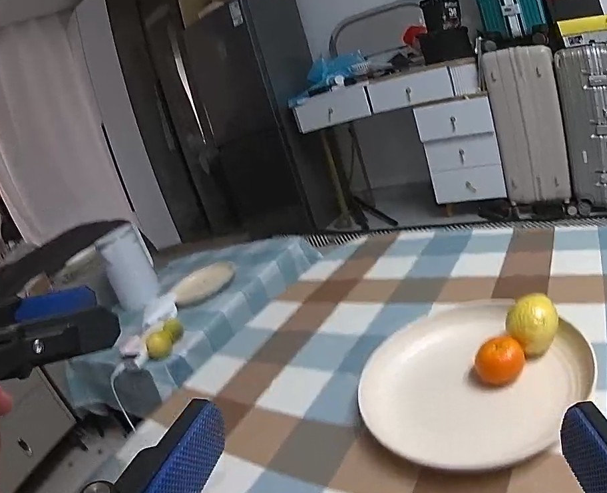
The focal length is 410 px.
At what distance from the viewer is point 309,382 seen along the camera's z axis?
0.402m

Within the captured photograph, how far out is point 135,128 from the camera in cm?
290.2

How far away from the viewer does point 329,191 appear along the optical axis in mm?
2383

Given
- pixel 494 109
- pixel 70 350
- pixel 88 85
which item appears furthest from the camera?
pixel 88 85

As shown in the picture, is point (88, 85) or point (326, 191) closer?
point (326, 191)

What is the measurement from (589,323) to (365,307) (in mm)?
269

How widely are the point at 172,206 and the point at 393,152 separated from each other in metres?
1.701

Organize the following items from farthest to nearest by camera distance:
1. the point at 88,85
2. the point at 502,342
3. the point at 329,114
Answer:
the point at 88,85
the point at 329,114
the point at 502,342

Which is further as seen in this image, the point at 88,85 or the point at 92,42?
the point at 88,85

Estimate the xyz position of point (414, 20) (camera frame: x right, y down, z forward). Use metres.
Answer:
(0.530, -1.244, 1.924)

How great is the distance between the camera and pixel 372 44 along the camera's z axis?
2.119 meters

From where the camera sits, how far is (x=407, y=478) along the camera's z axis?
0.252 metres

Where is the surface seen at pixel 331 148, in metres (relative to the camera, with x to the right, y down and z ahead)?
(0.148, -0.566, 2.310)

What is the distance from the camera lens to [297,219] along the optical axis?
91.96 inches

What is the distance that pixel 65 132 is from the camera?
2996mm

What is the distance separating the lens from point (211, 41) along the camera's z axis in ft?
6.877

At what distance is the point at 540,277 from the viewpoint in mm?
421

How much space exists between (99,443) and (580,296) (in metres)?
1.541

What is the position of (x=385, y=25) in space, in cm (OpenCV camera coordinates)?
(38.8, -125.2, 202.9)

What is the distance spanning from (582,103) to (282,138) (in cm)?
145.9

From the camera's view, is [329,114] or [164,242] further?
[164,242]

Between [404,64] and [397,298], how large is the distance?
5.650 ft

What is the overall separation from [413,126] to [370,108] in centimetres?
48.1
